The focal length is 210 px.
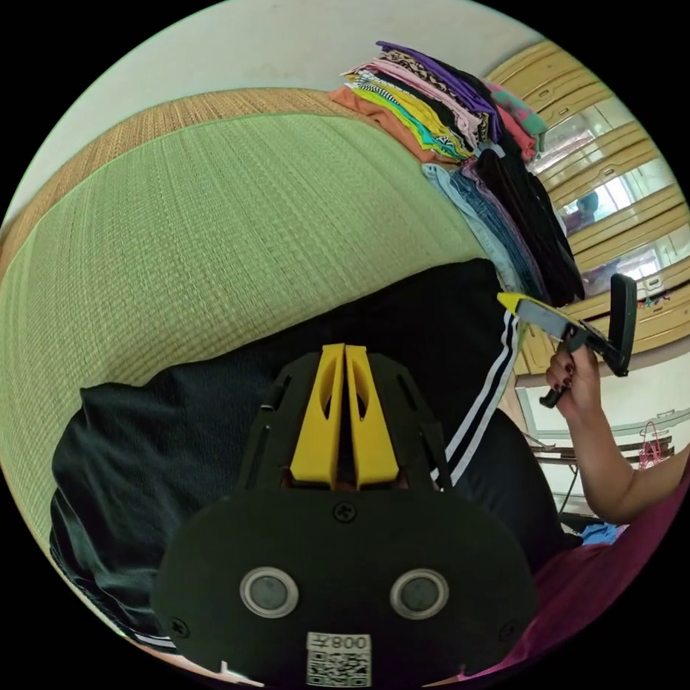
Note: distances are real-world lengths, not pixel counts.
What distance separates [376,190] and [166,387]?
650 millimetres

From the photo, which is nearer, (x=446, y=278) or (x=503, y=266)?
(x=446, y=278)

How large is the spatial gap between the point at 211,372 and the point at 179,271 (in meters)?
0.20

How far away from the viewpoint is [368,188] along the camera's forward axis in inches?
19.16

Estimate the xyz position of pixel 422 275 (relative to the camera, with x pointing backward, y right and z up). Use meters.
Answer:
(-0.467, 0.184, 0.168)

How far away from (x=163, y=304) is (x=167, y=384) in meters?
0.14

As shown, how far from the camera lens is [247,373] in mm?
237

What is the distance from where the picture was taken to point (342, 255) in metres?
0.40

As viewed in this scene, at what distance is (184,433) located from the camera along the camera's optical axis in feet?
0.68

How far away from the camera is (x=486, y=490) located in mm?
397

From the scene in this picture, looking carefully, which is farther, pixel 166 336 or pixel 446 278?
pixel 446 278

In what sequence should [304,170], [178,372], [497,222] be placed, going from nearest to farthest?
[178,372]
[304,170]
[497,222]

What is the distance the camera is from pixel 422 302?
42.9 centimetres

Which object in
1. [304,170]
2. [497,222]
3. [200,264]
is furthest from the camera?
[497,222]

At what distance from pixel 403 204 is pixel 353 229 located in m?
0.24

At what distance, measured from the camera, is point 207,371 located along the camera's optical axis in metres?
0.22

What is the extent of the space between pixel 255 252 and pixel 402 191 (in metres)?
0.51

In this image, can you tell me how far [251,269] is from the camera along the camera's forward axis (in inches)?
12.65

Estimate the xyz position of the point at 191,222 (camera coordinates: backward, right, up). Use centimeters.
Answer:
(-29.1, -28.5, 23.4)

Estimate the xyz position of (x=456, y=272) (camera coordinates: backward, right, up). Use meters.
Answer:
(-0.501, 0.298, 0.196)

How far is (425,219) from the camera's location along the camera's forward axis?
0.55 m

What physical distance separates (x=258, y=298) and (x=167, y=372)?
17.7 cm
